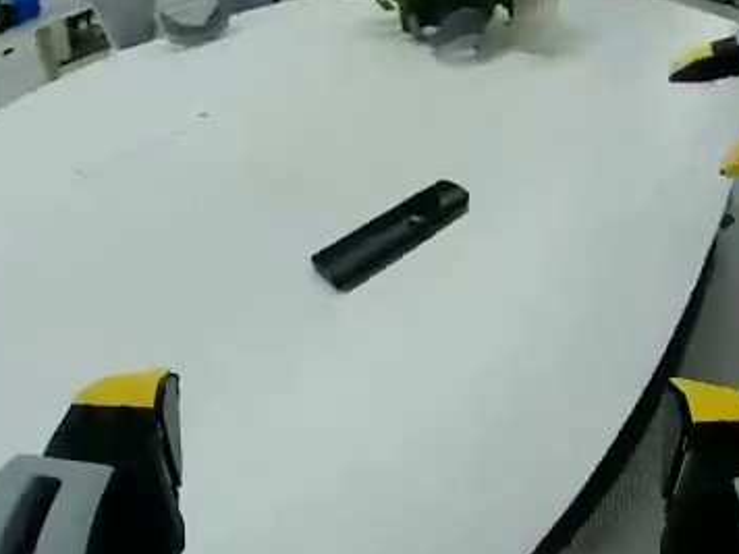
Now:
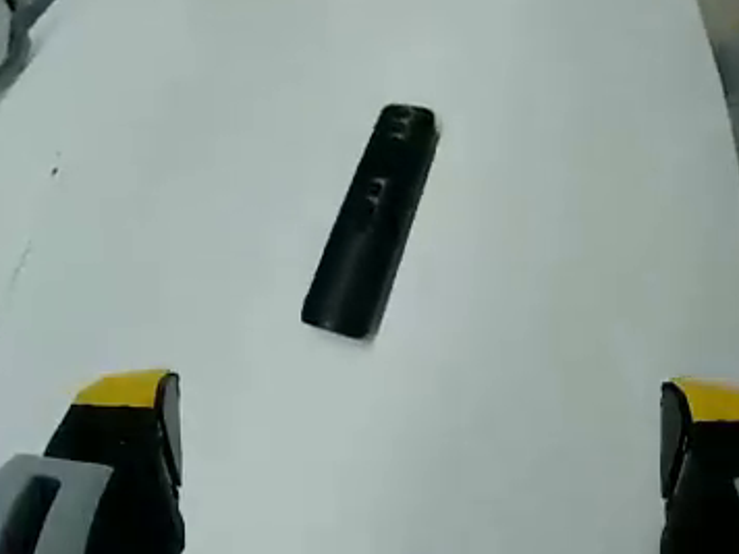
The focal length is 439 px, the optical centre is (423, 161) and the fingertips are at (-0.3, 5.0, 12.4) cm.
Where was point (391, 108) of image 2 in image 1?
[444, 182]
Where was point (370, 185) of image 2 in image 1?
[407, 217]
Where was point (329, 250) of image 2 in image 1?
[352, 235]
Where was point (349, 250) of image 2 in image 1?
[364, 241]
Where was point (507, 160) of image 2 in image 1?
[502, 244]
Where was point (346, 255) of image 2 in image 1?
[360, 243]
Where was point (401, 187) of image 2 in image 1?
[423, 226]
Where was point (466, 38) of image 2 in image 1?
[526, 165]
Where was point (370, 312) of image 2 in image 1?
[354, 279]
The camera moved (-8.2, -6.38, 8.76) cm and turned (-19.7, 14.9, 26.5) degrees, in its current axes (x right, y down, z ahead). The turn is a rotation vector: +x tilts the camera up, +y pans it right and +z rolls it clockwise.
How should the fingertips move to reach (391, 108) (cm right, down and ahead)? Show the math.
Same point in image 1: (444, 182)
Lens distortion: small
Without the rotation = (444, 182) rotated by (19.7, -14.9, -26.5) degrees = (301, 46)
Parallax in x = 301 - 391 = -90 px
Pixels from centre = 301 - 423 = -122 px
Depth = (focal length · move right - pixels from centre · move ahead) / parallax = (439 · (-8.2) - (-122) · 8.76) / (-90) = (-3599.8 - (-1068.72)) / (-90) = -2531.08 / (-90) = 28.1 cm
Right of the camera = (x - centre x) · depth / focal length = (391 - 423) · 28.1 / 439 = -2.0 cm
Down from the camera = (y - centre y) · depth / focal length = (108 - 161) · 28.1 / 439 = -3.4 cm
Offset = (right, down, depth) - fingertips = (-2.0, -3.4, 28.1) - (-0.3, 5.0, 12.4) = (-1.7, -8.4, 15.7) cm
Between the fingers? no
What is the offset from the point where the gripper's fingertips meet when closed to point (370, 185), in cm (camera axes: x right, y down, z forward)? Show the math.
Same point in image 1: (407, 217)
Lens distortion: small
Without the rotation = (407, 217) rotated by (19.7, -14.9, -26.5) degrees = (284, 97)
Parallax in y = 97 - 185 = -88 px
Pixels from centre = 97 - 161 = -64 px
Depth = (focal length · move down - pixels from centre · move ahead) / parallax = (439 · (-6.38) - (-64) · 8.76) / (-88) = (-2800.82 - (-560.64)) / (-88) = -2240.18 / (-88) = 25.5 cm
Right of the camera = (x - centre x) · depth / focal length = (370 - 423) · 25.5 / 439 = -3.1 cm
Down from the camera = (y - centre y) · depth / focal length = (185 - 161) · 25.5 / 439 = 1.4 cm
Offset = (right, down, depth) - fingertips = (-3.1, 1.4, 25.5) - (-0.3, 5.0, 12.4) = (-2.8, -3.6, 13.1) cm
Between the fingers? no
